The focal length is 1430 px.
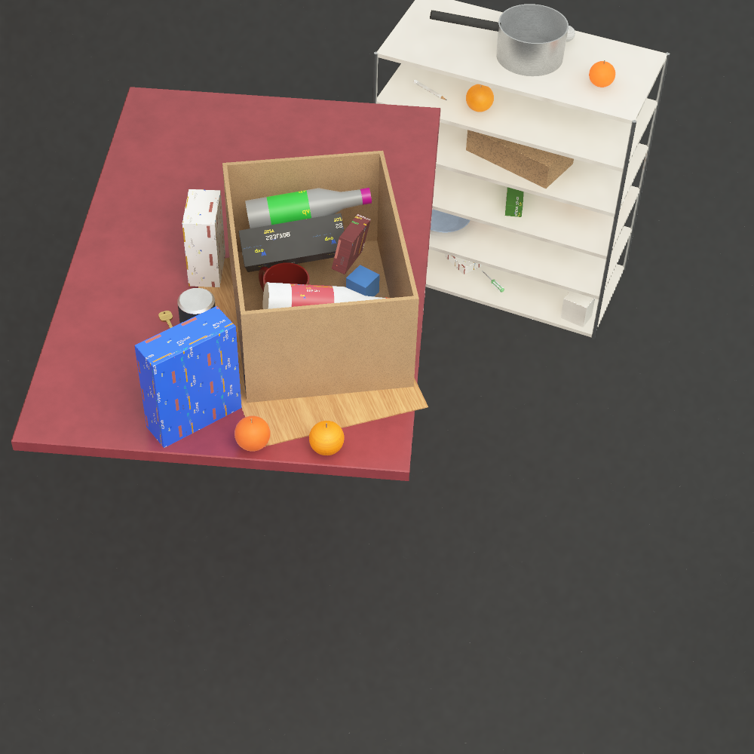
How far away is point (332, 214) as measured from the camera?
8.626ft

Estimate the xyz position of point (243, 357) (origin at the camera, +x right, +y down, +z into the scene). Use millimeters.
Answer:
(-228, -33, 2456)

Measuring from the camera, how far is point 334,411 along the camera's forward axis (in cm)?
253.2

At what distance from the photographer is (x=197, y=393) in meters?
2.43

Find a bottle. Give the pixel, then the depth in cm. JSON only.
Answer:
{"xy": [302, 205], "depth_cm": 264.0}

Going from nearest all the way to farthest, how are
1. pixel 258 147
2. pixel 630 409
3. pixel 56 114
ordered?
pixel 258 147 → pixel 630 409 → pixel 56 114

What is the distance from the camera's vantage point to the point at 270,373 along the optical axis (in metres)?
2.50

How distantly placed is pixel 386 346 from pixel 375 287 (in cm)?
25.5

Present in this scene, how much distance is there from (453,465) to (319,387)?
1.12m

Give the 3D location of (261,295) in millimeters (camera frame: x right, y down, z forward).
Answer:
(-220, -155, 2723)

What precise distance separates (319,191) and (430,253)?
4.882 ft

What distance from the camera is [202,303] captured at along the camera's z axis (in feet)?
8.33

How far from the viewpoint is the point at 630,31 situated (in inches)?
193.67

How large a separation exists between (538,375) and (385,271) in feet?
3.81

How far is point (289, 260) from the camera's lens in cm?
263.8

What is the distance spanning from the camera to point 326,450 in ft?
7.99

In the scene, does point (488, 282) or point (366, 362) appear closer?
point (366, 362)

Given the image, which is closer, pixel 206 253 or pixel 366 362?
pixel 366 362
